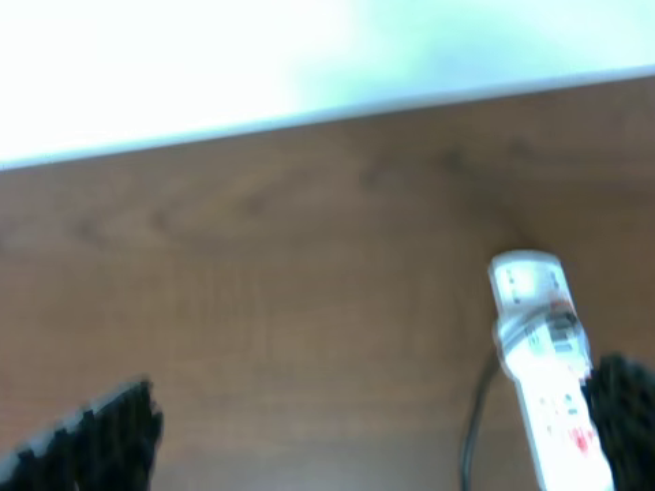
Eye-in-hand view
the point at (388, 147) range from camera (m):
0.50
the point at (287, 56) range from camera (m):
0.44
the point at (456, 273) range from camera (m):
0.44
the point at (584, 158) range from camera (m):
0.46
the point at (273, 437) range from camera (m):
0.41
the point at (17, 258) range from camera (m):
0.52
